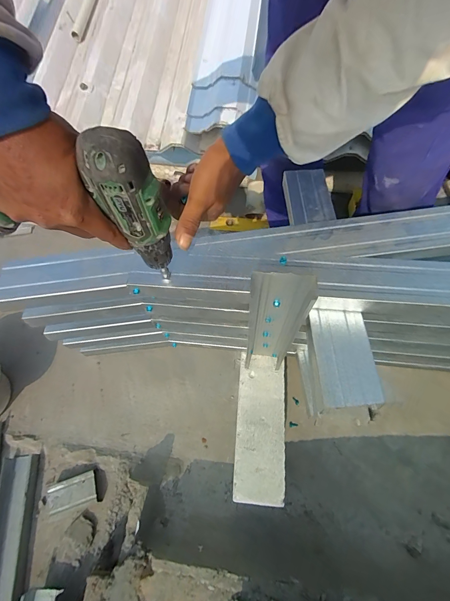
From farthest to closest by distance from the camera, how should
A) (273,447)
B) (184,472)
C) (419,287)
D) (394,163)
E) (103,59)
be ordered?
(103,59) → (184,472) → (273,447) → (394,163) → (419,287)

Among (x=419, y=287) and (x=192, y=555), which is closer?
(x=419, y=287)

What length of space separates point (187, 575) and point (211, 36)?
4.291 feet

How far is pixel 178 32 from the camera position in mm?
1007

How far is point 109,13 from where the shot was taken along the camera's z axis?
1.04 meters

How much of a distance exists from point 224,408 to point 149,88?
0.97m

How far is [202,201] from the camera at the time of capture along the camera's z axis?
334 mm

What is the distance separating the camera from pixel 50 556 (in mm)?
716

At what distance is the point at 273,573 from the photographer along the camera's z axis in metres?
0.65

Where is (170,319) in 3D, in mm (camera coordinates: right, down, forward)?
(-101, 34, 573)

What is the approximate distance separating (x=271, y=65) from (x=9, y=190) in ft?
0.87

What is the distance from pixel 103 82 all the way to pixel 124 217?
0.94m

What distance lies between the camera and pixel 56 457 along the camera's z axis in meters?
0.81

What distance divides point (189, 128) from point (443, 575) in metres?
1.18

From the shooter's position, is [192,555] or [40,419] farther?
[40,419]

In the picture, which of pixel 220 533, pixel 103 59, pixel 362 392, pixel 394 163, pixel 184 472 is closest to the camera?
pixel 362 392

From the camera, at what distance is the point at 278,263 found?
45.7 cm

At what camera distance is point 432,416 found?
0.84 meters

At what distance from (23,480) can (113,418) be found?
24.0 centimetres

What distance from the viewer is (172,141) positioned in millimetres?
853

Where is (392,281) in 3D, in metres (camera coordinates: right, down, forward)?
(0.233, -0.026, 0.434)

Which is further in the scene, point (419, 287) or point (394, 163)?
point (394, 163)

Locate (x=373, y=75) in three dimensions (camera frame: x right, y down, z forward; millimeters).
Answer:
(128, -195, 270)
